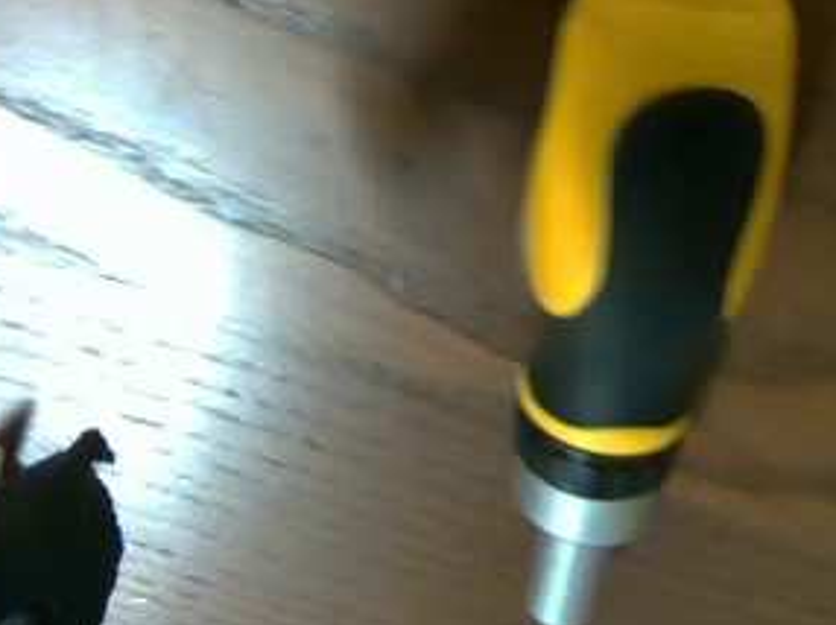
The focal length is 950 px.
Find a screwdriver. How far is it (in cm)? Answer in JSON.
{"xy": [662, 144], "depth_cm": 10.2}
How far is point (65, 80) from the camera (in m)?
0.13
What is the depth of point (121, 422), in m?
0.15
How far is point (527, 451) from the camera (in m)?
0.13
